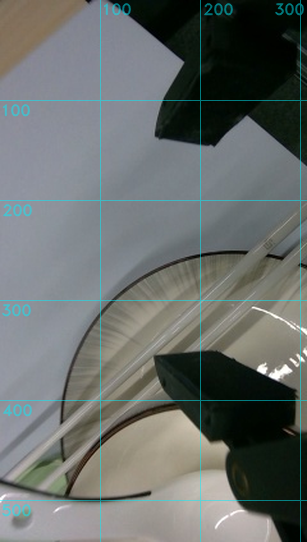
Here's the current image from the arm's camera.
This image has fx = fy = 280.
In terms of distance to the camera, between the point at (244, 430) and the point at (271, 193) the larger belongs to the point at (271, 193).
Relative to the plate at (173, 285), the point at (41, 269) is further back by 0.04 metres.
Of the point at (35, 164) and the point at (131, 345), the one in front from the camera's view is the point at (131, 345).
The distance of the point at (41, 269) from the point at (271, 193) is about 0.16 metres.
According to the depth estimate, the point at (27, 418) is 0.18 metres from the camera.
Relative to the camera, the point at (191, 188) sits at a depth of 0.19 metres.
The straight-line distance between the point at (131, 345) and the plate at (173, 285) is 0.04 metres.
